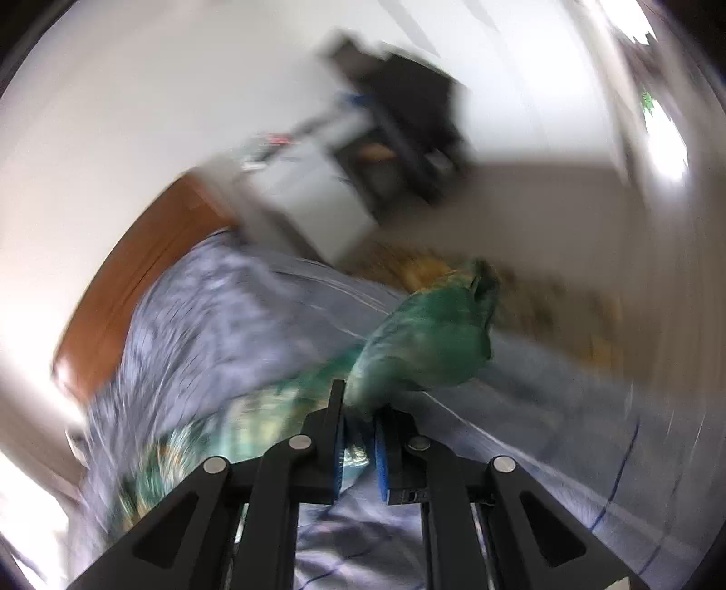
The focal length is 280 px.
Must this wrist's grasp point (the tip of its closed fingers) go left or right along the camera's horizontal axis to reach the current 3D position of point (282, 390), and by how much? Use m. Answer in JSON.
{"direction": "left", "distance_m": 0.071}

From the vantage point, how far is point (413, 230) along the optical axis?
1471 millimetres

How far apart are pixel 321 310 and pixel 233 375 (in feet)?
0.550

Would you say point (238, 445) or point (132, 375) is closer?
point (238, 445)

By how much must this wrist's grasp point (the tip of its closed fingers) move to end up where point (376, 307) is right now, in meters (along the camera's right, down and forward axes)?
(0.022, -0.043, 0.201)

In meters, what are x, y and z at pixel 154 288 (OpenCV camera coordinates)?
(-1.074, -0.127, 1.183)

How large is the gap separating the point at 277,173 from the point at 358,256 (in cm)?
66.2

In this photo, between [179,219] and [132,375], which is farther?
[179,219]

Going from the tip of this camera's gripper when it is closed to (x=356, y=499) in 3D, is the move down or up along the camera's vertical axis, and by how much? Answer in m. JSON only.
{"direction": "down", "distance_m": 0.099}

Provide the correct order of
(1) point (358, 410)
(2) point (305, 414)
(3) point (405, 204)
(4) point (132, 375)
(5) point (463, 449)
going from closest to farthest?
(1) point (358, 410) < (5) point (463, 449) < (2) point (305, 414) < (4) point (132, 375) < (3) point (405, 204)

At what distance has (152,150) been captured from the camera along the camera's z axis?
1.183 metres

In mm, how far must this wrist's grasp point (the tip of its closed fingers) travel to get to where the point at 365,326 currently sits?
176

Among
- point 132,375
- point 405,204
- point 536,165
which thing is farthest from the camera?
point 405,204

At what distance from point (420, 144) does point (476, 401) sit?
4.714 feet

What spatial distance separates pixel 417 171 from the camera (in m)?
1.305

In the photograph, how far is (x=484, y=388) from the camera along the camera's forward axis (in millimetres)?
184

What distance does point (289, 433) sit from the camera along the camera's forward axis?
0.204 meters

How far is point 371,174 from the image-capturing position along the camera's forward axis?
185.1 centimetres

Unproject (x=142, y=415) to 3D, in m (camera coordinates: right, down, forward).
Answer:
(-0.655, 0.312, 0.620)

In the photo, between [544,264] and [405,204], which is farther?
[405,204]

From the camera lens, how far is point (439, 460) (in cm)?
6.9

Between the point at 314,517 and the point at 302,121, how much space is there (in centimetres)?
216.8

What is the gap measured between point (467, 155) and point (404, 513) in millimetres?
1963

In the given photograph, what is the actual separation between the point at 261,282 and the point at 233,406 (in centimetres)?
41.8

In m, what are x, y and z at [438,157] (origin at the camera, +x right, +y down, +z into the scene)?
(0.457, -0.877, 1.345)

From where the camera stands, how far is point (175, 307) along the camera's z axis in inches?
42.74

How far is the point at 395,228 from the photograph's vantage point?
159.0 cm
